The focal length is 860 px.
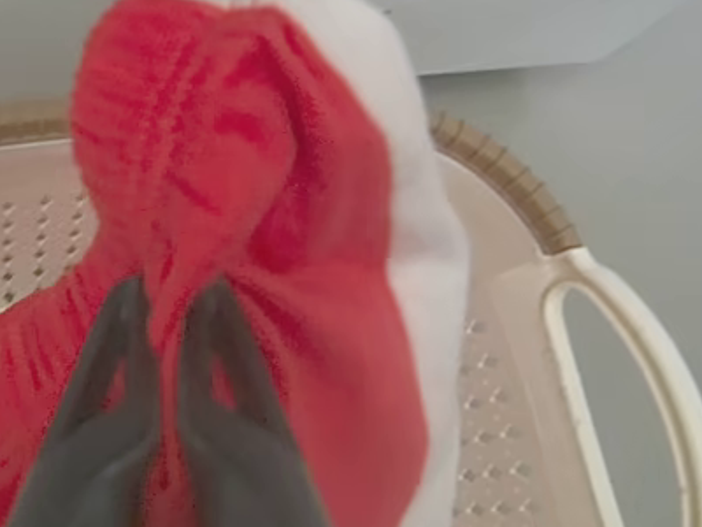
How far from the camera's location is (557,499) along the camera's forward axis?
32.1cm

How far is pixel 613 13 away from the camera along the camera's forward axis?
408mm

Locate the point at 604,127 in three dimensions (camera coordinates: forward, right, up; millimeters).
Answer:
(509, 137, 75)

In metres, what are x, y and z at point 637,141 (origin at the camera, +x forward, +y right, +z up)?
(0.514, 0.155, 0.068)

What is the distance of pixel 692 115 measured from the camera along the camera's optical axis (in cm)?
53.3

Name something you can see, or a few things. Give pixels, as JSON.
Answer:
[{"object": "striped garment", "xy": [265, 169]}]

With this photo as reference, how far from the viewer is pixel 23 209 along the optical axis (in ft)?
0.937

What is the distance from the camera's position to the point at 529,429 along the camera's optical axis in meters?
0.331

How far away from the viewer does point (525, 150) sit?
48.3cm

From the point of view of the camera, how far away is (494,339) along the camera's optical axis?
1.100 ft

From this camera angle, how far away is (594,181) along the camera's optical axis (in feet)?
1.624
